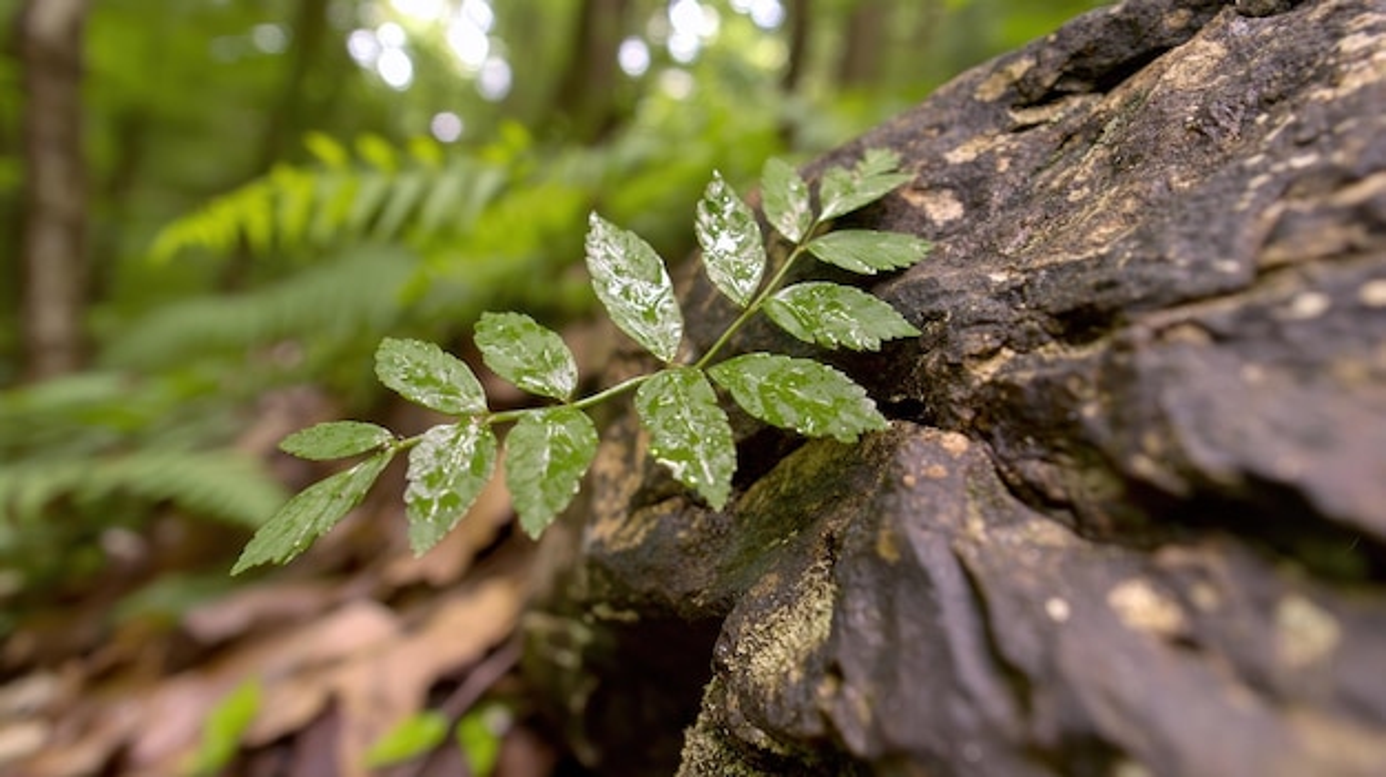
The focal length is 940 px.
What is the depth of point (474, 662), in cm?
47.4
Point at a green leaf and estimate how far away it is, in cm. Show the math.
Pixel: (800, 395)
Edge pixels: (709, 370), (884, 423)
Size in pixels = sqrt((884 - 709)**2 + (423 - 370)**2) = 183 px
Physical size ~ 4.6 cm
Distance from the camera = focal length * physical size / size in pixels = 940 * 4.6 / 183 = 23.6 cm
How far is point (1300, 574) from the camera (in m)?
0.171
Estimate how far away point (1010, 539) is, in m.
0.206
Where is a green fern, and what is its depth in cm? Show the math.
Pixel: (342, 200)
Edge pixels: (156, 240), (505, 173)
Size in pixels = sqrt((505 - 156)**2 + (240 - 173)**2) = 355 px
Physical size ~ 26.9 cm
Distance from the camera = focal length * physical size / size in pixels = 940 * 26.9 / 355 = 71.2 cm
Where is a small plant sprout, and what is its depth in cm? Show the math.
Pixel: (658, 397)
Edge pixels: (233, 570), (924, 244)
Size in pixels = sqrt((924 - 233)**2 + (570 - 244)**2) = 764 px
Physical size ~ 20.1 cm
Distance from the camera = focal length * physical size / size in pixels = 940 * 20.1 / 764 = 24.7 cm
